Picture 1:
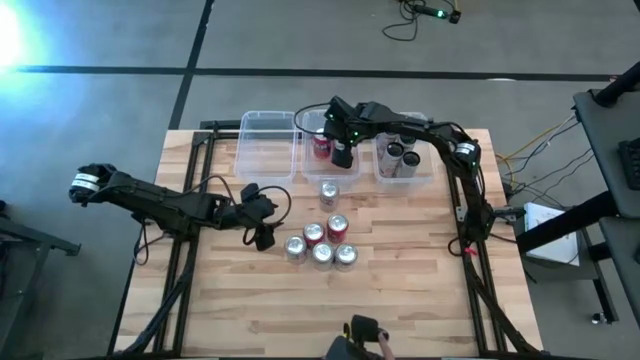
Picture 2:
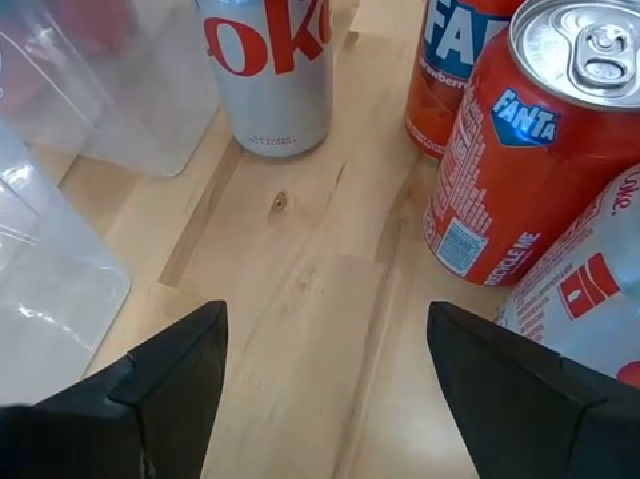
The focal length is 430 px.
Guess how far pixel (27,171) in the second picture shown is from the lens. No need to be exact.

Approx. 142 millimeters.

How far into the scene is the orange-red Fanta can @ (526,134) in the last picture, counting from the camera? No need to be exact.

Approx. 134 millimeters.

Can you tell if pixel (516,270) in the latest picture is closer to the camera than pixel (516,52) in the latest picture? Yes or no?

No.

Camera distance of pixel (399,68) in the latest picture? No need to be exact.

Approx. 294 millimeters.

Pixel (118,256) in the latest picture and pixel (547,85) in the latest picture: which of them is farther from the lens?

Pixel (118,256) in the latest picture.

